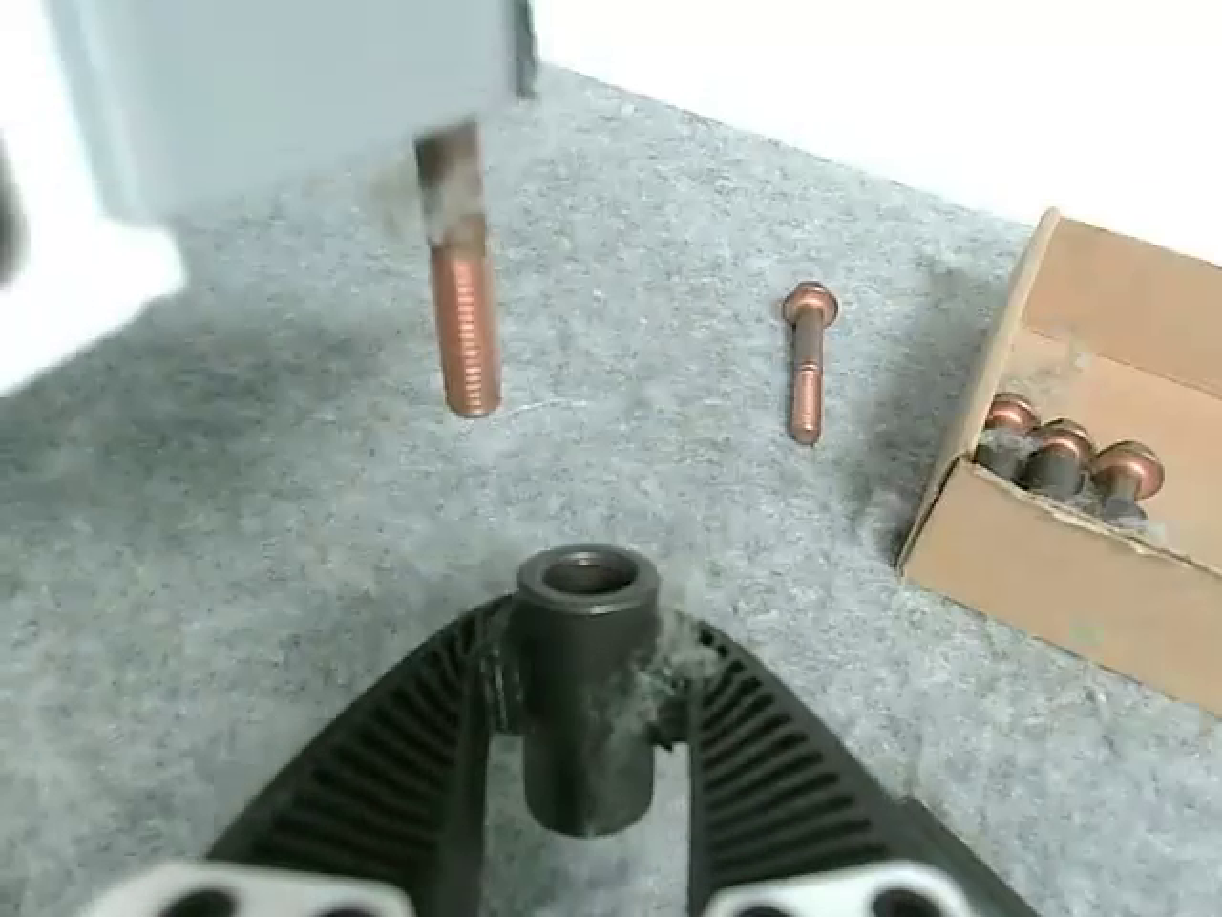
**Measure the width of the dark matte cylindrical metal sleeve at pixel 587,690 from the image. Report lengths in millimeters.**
About 16 mm

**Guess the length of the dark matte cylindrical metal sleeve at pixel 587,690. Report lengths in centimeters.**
About 3.7 cm

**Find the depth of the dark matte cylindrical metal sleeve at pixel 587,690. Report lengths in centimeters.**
About 10.4 cm

